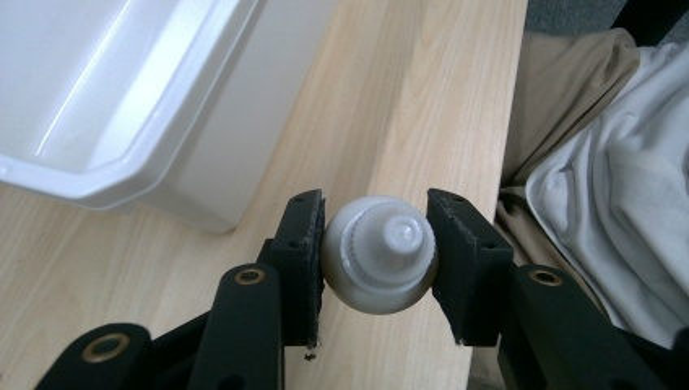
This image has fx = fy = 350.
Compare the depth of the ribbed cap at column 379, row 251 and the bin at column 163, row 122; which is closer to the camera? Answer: ribbed cap
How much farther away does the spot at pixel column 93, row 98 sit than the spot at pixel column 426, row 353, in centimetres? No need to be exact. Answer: 5
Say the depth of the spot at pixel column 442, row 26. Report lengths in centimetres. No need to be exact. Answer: 27
